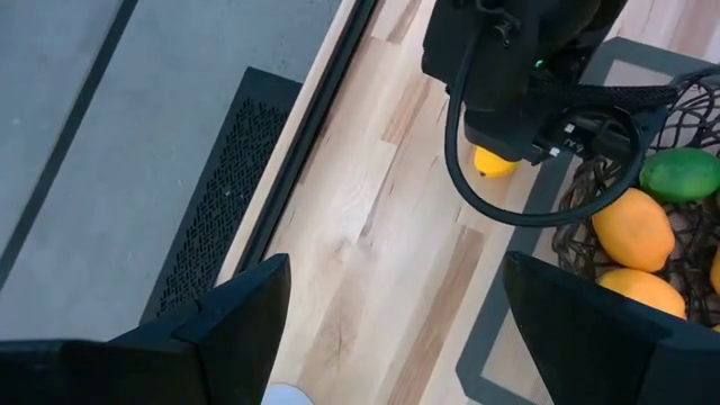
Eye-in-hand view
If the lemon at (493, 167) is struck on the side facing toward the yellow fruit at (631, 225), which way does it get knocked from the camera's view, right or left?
left
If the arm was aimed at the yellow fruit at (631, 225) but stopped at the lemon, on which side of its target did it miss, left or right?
left
